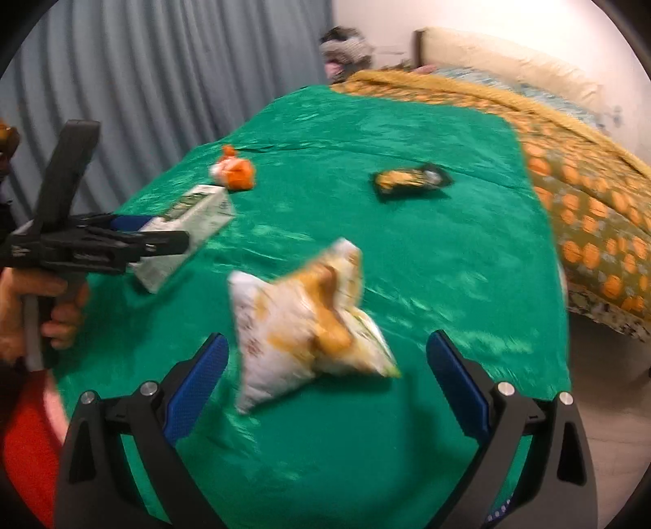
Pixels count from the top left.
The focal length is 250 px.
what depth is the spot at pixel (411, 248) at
19.0 cm

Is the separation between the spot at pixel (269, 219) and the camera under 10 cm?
no

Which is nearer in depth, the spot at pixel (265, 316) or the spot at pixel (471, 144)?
the spot at pixel (265, 316)

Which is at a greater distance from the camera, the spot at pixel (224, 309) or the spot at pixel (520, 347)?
the spot at pixel (224, 309)

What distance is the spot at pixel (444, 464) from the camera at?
8.5 cm

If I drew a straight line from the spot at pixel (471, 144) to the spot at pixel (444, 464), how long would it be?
45.5 cm

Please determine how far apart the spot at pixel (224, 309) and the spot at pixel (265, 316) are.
7.5 cm

